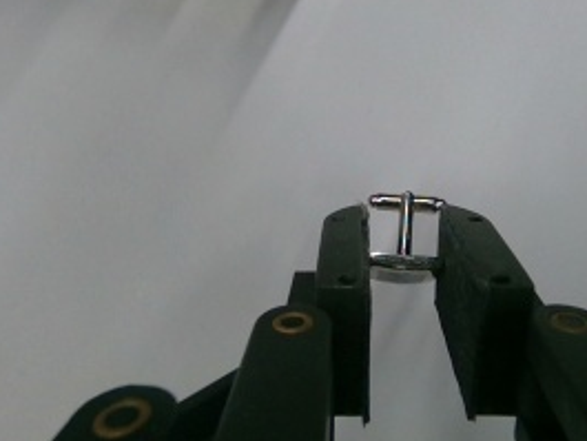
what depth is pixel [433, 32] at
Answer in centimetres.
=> Approx. 15.0 centimetres.
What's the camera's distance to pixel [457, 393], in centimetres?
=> Approx. 13.0 centimetres.
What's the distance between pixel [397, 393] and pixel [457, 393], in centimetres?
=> Approx. 1.7 centimetres.
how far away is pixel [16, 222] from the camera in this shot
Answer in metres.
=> Approx. 0.162 metres.
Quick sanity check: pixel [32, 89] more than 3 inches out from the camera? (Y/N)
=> Y.
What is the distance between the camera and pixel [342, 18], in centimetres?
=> Approx. 15.6 centimetres.
